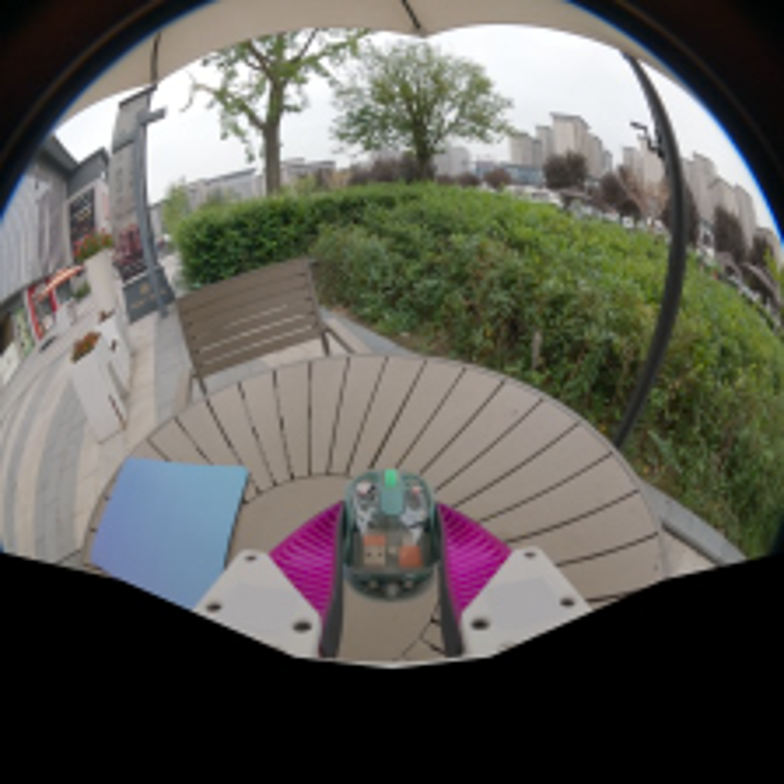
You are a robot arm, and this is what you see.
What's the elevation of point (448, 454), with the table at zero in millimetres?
0 mm
